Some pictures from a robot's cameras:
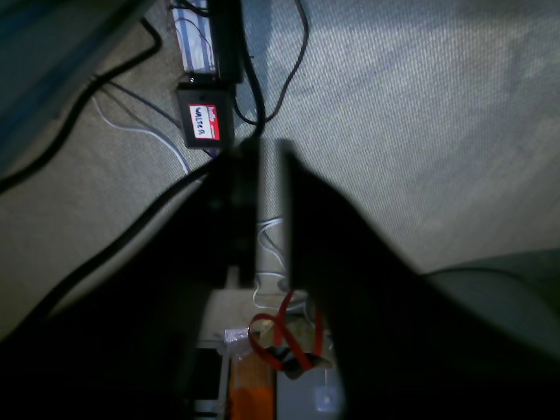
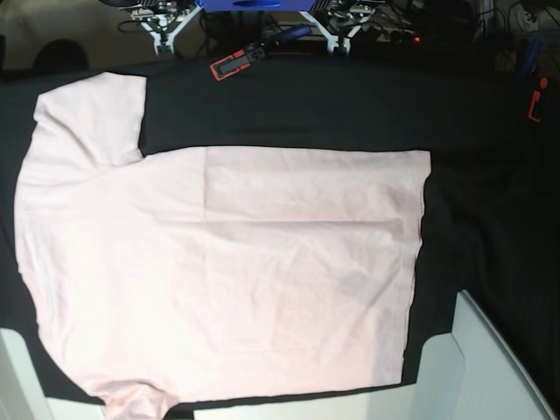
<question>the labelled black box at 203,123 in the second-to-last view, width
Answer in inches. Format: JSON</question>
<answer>{"result_in": 4.0}</answer>
